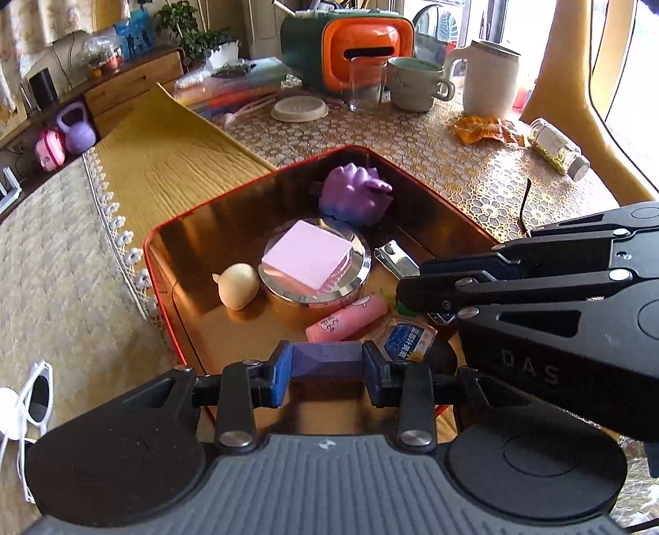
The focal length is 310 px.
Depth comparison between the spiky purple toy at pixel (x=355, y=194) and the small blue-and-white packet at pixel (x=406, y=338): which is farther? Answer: The spiky purple toy
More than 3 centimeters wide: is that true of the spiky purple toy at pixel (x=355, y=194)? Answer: Yes
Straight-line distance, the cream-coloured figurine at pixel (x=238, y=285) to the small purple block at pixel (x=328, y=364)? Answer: Approximately 8.4 centimeters
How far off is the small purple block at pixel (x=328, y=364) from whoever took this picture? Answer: Approximately 14.4 centimeters
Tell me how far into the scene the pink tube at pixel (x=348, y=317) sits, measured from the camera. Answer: Approximately 18.3 centimeters
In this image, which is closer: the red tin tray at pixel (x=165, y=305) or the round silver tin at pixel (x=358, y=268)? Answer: The red tin tray
